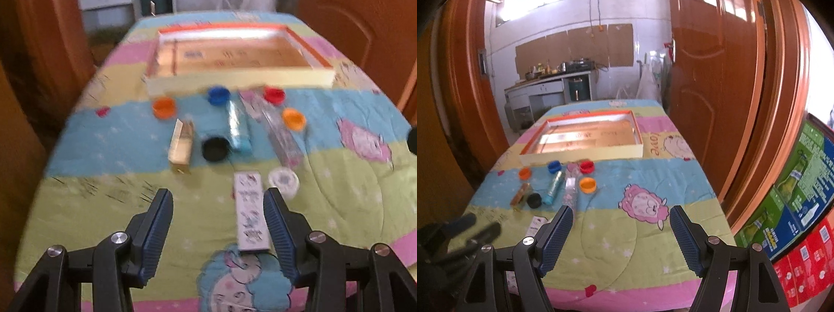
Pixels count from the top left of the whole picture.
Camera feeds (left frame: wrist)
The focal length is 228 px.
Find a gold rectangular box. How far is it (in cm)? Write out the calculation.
Pixel: (180, 146)
Opposite edges: (171, 141), (193, 145)
Apparent size = √((193 − 171)² + (145 − 141)²) = 22 px
True size ≈ 2.3 cm
Depth = focal length × true size ÷ apparent size = 228 × 2.3 ÷ 22 = 23.8 cm
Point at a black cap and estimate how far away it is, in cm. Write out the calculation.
Pixel: (216, 149)
Opposite edges: (201, 152), (230, 147)
Apparent size = √((230 − 201)² + (152 − 147)²) = 29 px
True size ≈ 2.9 cm
Depth = focal length × true size ÷ apparent size = 228 × 2.9 ÷ 29 = 22.8 cm
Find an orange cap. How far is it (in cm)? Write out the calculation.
Pixel: (164, 107)
Opposite edges: (152, 109), (176, 107)
Apparent size = √((176 − 152)² + (109 − 107)²) = 24 px
True size ≈ 3.1 cm
Depth = focal length × true size ÷ apparent size = 228 × 3.1 ÷ 24 = 29.5 cm
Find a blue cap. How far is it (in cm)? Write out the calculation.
Pixel: (218, 94)
Opposite edges: (207, 96), (230, 96)
Apparent size = 230 − 207 = 23 px
True size ≈ 3.1 cm
Depth = focal length × true size ÷ apparent size = 228 × 3.1 ÷ 23 = 30.7 cm
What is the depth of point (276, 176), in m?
0.20
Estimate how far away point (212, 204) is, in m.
0.19
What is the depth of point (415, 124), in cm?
50.7
